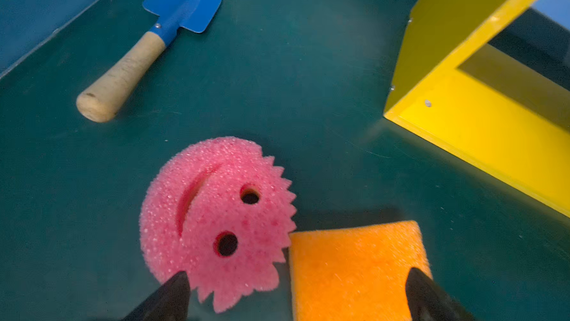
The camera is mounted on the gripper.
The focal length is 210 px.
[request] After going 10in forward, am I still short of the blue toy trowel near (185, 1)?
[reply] No
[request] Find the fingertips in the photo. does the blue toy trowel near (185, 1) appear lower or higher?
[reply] Higher
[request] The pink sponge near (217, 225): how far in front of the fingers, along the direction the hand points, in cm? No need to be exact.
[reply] 4
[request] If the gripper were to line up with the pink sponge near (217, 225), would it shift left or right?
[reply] left
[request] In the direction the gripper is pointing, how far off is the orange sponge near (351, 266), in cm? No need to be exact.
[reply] 5
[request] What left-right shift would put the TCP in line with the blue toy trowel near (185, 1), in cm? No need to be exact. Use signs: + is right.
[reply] -12
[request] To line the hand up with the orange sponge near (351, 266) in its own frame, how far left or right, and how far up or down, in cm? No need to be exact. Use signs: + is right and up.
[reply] (+4, -6)
